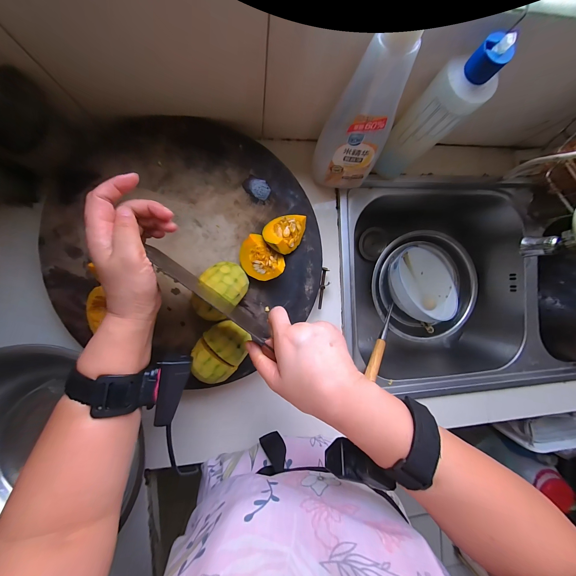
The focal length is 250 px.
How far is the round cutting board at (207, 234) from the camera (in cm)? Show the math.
Edges: (38, 237), (321, 237)
True size ≈ 41.2 cm
Apparent size = 321 - 38 = 283 px
Depth = focal length × true size / apparent size = 250 × 41.2 / 283 = 36.4 cm
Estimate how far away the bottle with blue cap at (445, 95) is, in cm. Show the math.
Edges: (374, 166), (516, 45)
True size ≈ 26.4 cm
Apparent size = √((516 - 374)² + (166 - 45)²) = 187 px
Depth = focal length × true size / apparent size = 250 × 26.4 / 187 = 35.3 cm
